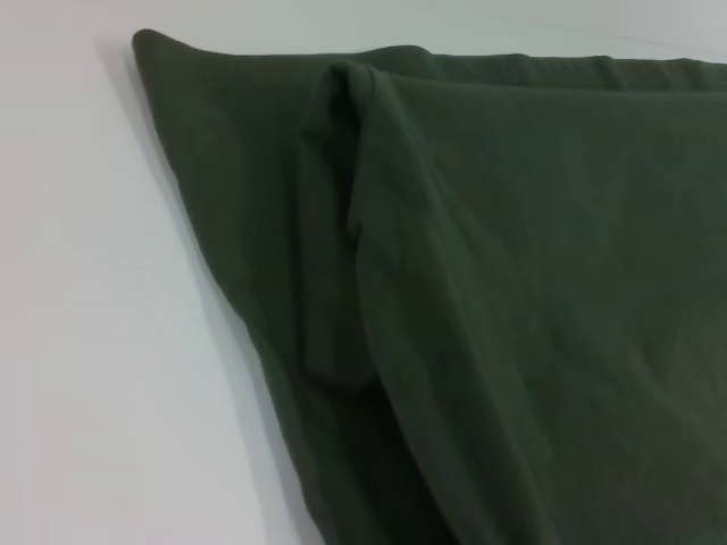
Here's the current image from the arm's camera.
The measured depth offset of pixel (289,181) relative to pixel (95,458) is 0.080 meters.
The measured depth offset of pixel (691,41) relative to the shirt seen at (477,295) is 0.206 meters.
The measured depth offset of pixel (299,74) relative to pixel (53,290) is 0.090 meters.
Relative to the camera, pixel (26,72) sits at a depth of 0.250 meters.
